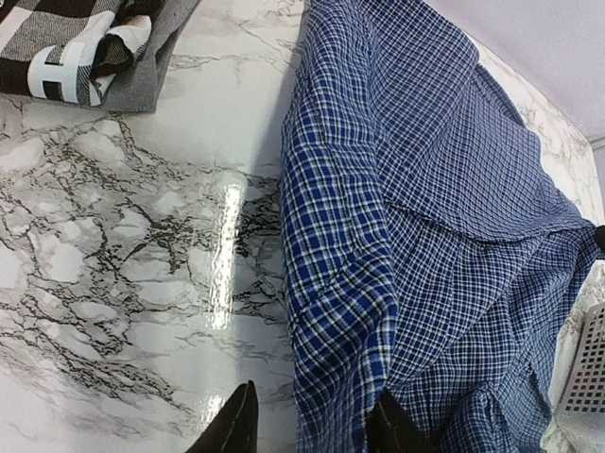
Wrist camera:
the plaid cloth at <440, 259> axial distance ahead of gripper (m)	0.14
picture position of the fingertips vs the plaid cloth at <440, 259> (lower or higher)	lower
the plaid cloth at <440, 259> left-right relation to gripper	right
